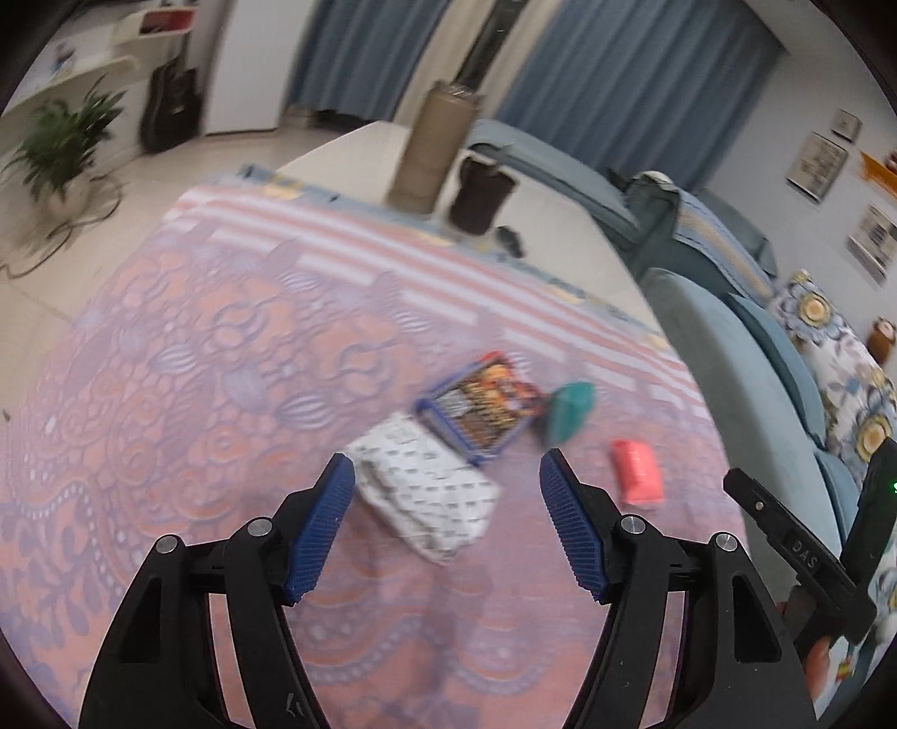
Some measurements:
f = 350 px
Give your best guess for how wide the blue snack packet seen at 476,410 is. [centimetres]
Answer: 5.9 centimetres.
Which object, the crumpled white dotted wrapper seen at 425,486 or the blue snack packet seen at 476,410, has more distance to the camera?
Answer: The blue snack packet.
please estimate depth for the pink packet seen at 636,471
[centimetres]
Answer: 24.6 centimetres.
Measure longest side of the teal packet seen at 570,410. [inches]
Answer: 2.3 inches.
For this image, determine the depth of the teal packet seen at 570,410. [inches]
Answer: 9.3 inches.
